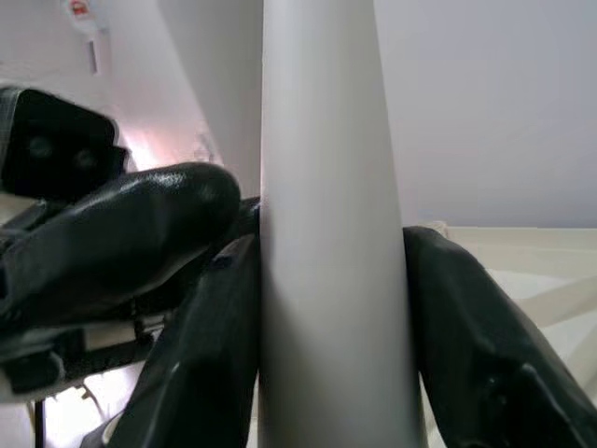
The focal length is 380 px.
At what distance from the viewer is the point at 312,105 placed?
85 mm

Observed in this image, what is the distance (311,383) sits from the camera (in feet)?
0.23

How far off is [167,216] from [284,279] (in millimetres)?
27

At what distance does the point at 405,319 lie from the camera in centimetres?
7.6

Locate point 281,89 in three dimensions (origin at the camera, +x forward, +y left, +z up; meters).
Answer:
(0.090, 0.004, 0.031)

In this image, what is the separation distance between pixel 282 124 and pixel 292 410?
6.0cm

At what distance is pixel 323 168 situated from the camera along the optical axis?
81mm

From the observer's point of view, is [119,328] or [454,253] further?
[119,328]

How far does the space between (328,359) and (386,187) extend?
0.04 metres

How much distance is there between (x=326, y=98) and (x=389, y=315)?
0.05 m

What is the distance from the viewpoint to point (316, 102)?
0.09 metres

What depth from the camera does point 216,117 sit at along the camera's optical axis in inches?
33.20

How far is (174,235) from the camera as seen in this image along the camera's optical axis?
7.8cm

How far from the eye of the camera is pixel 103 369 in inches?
5.26

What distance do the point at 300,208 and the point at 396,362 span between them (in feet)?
0.12

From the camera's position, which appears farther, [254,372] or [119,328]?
[119,328]

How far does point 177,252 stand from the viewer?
79mm

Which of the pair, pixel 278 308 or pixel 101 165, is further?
pixel 101 165

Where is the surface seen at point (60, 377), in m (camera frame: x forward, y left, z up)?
(0.124, 0.079, -0.052)

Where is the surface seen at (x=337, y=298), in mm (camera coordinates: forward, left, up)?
(72, -7, -15)

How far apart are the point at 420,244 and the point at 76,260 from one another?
76mm
